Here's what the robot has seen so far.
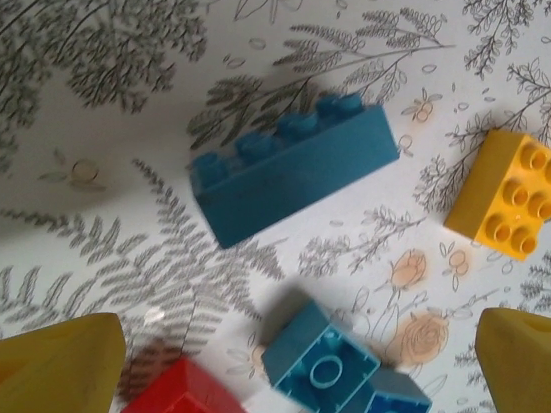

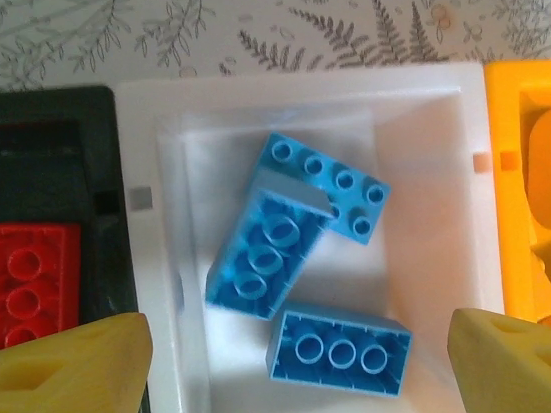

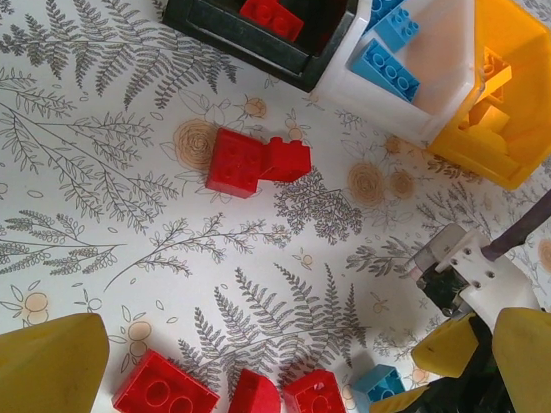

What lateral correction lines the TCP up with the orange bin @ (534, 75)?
Close to 25.4 cm right.
